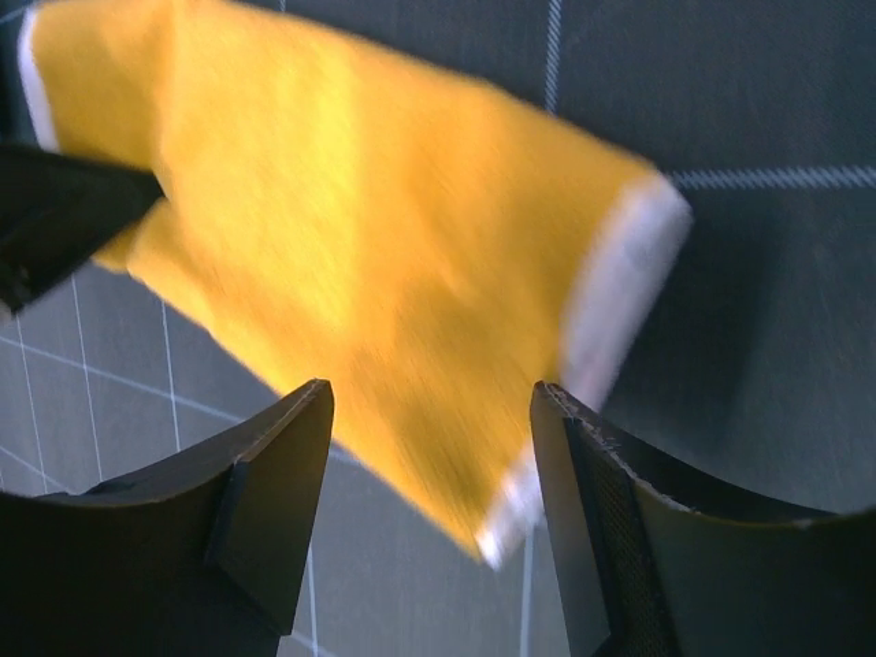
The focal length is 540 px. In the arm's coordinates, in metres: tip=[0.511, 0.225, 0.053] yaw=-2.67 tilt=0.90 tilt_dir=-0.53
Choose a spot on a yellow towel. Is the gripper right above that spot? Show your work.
Yellow towel: at (381, 226)
Where the gripper would land: (471, 376)
Offset right in the image ~ -0.035 m
Offset up in the image ~ 0.046 m
Image right, in the arm's axes = (cos(yaw), sin(yaw)) = (cos(-2.67), sin(-2.67)) = (-0.891, -0.454)
Image up, in the arm's axes = (-sin(yaw), cos(yaw)) = (0.454, -0.891)
Move = offset right * image right + offset up * image up = -0.035 * (-0.891, -0.454) + 0.046 * (0.454, -0.891) = (0.052, -0.025) m
Target = tip + move = (0.511, 0.225) + (0.052, -0.025) = (0.563, 0.200) m
Length of the move = sqrt(0.052**2 + (-0.025)**2) = 0.058 m
Lined up (within 0.02 m)? 0.058 >= 0.02, so no
